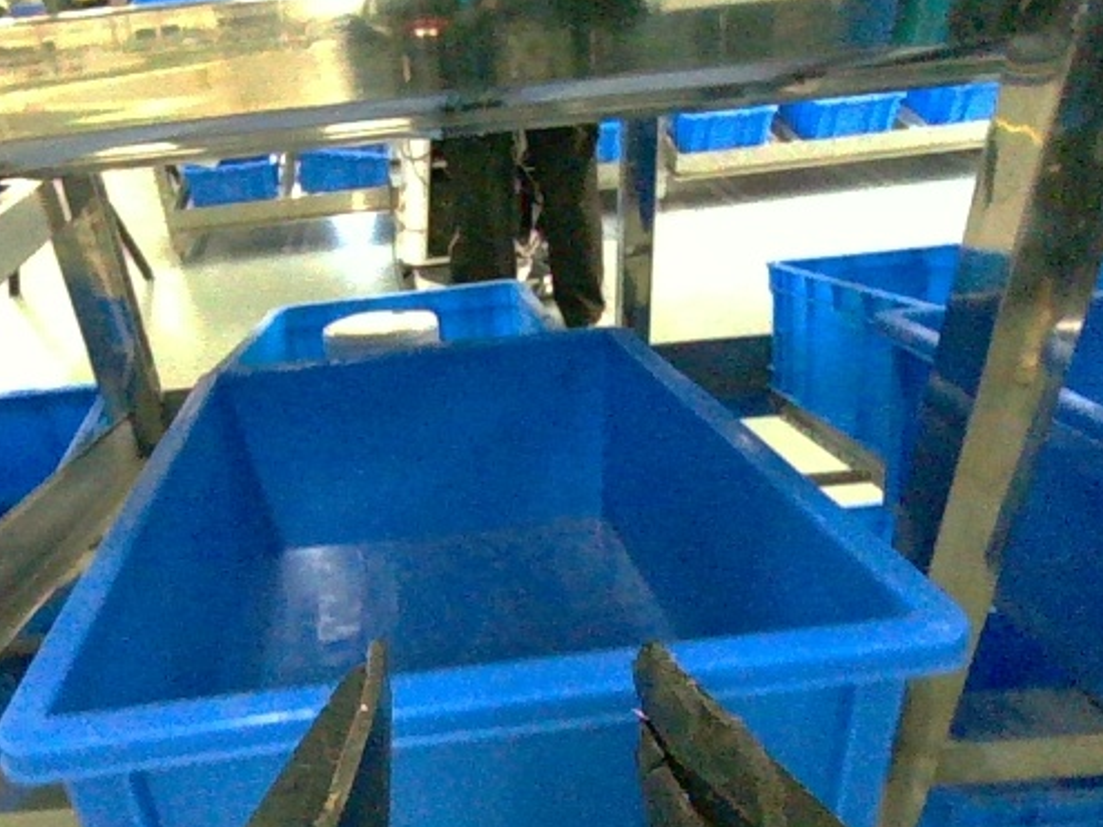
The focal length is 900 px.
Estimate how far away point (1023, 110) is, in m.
0.346
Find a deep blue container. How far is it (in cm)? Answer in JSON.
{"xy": [551, 556], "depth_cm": 74.5}
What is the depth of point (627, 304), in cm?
110.3
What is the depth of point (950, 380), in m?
0.412
